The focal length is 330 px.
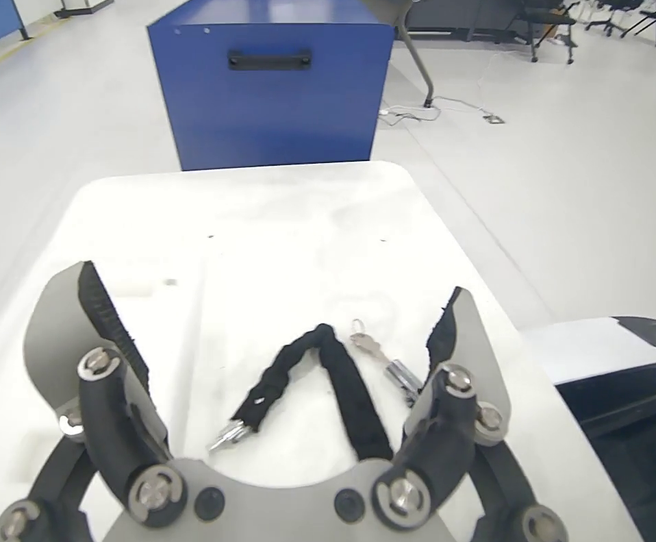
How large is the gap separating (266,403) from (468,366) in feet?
0.788

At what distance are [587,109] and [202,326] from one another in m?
3.498

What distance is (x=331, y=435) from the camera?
0.295 metres

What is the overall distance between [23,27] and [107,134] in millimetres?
3827

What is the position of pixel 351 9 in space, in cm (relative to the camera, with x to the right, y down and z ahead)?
(4.9, -52.1, 65.0)

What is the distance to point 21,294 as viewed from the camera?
1.071 feet

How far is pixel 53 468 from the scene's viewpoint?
0.066m

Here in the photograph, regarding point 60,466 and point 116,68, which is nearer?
point 60,466

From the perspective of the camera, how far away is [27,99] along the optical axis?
222.5 cm

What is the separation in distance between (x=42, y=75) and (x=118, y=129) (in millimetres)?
1695

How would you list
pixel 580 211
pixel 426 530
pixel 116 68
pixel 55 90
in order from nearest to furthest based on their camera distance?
pixel 426 530
pixel 580 211
pixel 55 90
pixel 116 68

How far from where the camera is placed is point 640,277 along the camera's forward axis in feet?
4.776

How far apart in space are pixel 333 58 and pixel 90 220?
48.1cm

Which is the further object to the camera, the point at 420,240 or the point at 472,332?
the point at 420,240

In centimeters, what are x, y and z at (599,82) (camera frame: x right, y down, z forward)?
(259.3, -179.3, 326.4)

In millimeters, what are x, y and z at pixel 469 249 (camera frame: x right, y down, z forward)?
(589, -89, 1452)

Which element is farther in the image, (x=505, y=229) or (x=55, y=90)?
(x=55, y=90)

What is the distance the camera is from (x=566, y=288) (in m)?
1.357

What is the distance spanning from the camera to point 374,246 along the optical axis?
482 millimetres

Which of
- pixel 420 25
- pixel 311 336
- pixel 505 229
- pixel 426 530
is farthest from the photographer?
pixel 420 25

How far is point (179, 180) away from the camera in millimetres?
560

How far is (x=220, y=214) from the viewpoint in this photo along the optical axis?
50.3 cm

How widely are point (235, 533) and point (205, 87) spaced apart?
25.92 inches
